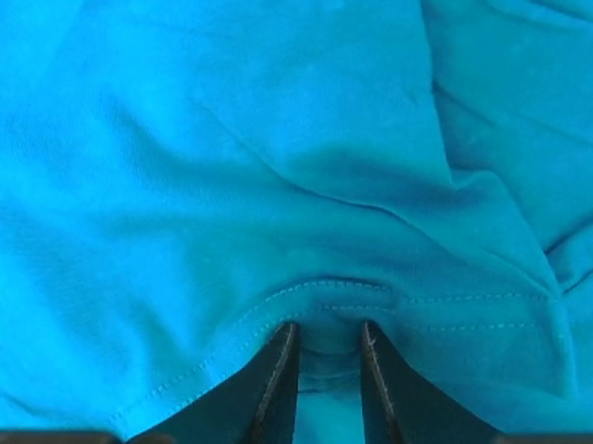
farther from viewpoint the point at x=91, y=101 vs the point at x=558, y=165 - The point at x=91, y=101.
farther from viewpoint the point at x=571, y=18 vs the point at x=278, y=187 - The point at x=278, y=187.
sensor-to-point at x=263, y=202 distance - 0.15 m.
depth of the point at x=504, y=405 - 0.14 m.
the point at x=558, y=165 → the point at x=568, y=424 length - 0.07 m.
